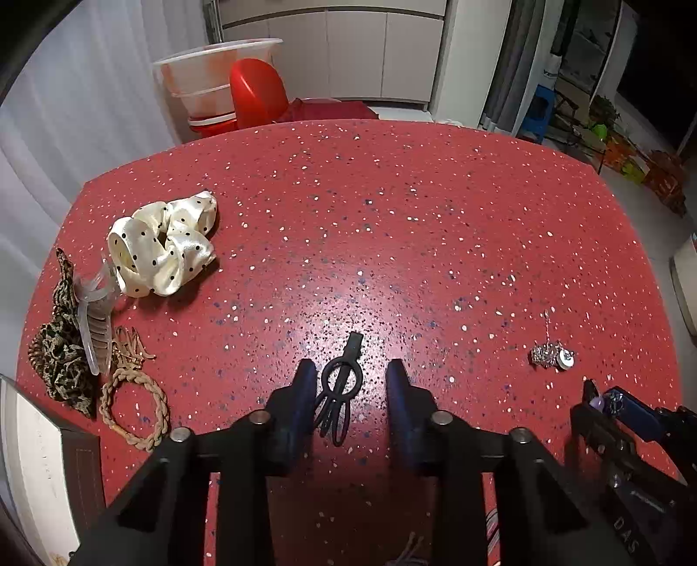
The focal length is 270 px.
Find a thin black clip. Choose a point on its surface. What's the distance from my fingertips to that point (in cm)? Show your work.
Where the fingertips would meet: pixel (350, 367), depth ≈ 13.1 cm
Thin black clip: pixel (335, 398), depth ≈ 12.2 cm
Forward = object depth - fingertip depth = 12.2 - 13.1 = -0.9 cm
Right of the fingertips ≈ -0.7 cm
Down from the fingertips ≈ 1.3 cm
Distance = √(forward² + right² + down²) = √((-0.9)² + (-0.7)² + 1.3²) = 1.7 cm
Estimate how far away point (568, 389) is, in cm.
12.0
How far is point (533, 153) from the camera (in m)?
0.229
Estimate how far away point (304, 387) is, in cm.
10.2
